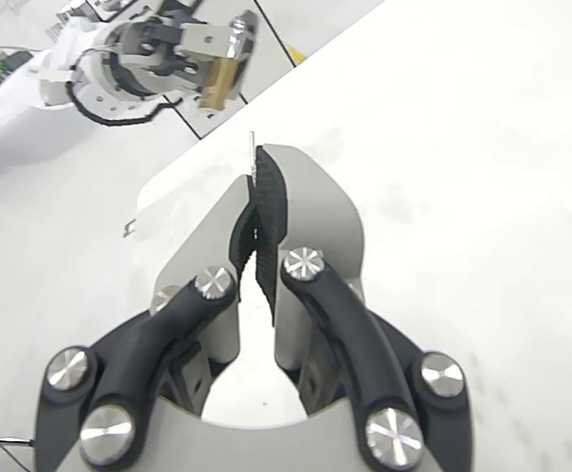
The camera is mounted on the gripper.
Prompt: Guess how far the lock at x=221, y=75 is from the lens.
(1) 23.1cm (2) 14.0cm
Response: (1)

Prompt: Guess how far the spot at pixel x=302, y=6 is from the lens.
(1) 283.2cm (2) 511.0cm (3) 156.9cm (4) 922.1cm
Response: (1)

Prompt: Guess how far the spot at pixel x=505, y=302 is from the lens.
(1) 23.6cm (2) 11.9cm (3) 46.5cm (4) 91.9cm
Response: (1)

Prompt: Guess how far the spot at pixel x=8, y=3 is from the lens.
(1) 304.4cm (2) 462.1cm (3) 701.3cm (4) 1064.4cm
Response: (2)

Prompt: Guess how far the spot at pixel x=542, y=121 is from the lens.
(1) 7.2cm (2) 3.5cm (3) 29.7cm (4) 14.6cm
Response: (3)

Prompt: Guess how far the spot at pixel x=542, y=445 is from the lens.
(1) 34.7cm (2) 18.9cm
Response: (2)

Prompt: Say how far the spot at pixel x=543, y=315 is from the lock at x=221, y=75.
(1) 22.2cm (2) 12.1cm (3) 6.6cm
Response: (1)

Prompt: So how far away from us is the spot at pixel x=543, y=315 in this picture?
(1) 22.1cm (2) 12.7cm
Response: (1)

